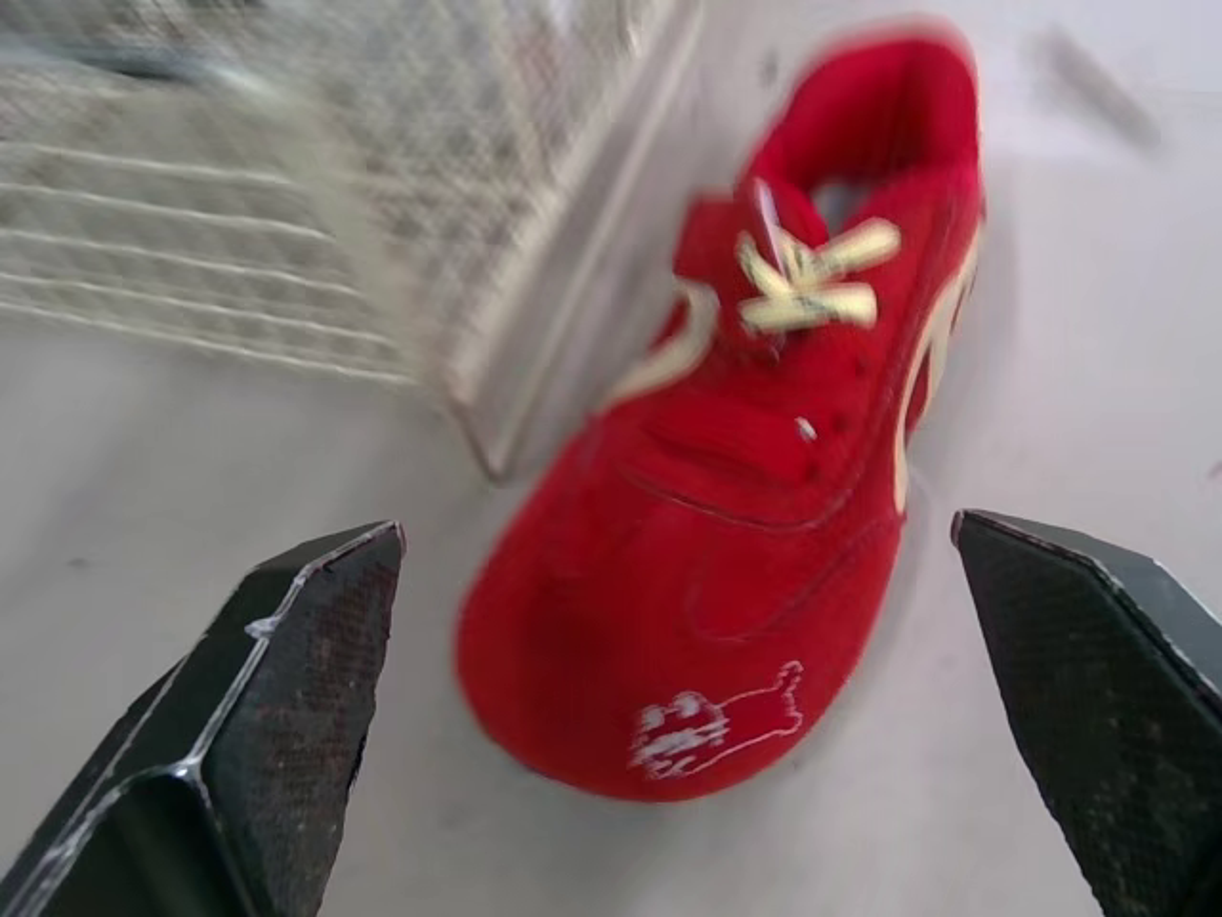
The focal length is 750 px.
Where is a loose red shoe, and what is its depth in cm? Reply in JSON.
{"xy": [736, 554], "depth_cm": 12.8}
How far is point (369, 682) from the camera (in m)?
0.09
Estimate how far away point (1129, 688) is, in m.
0.07
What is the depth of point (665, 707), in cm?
12.4
